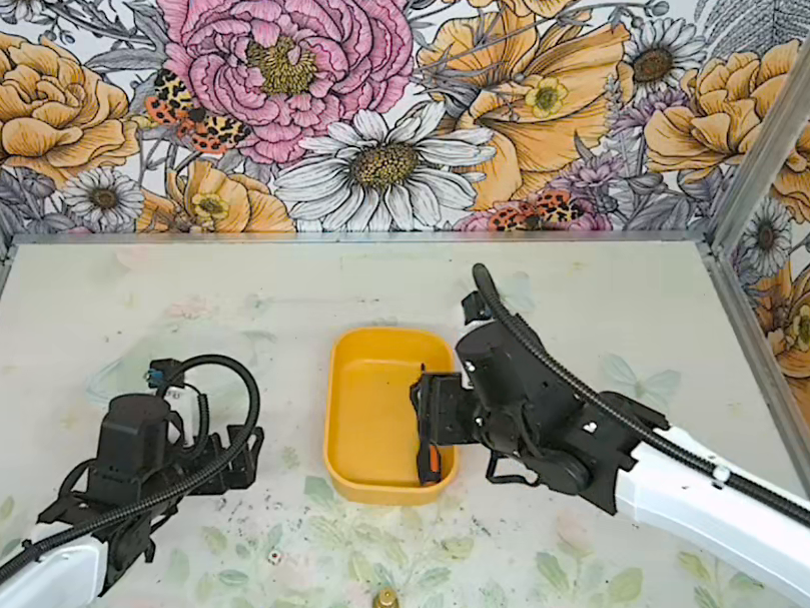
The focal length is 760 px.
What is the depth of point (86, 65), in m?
1.044
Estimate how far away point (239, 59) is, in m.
1.033
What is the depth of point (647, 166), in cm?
118.3
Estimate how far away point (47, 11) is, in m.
0.981
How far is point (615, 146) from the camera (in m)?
1.154
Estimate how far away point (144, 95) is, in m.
1.079
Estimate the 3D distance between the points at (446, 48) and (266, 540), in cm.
68.0
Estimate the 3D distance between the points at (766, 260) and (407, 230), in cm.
55.6
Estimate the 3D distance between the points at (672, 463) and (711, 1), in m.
0.717
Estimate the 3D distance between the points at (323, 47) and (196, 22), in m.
0.170
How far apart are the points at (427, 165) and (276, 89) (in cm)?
26.5
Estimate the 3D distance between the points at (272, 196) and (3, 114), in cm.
41.2
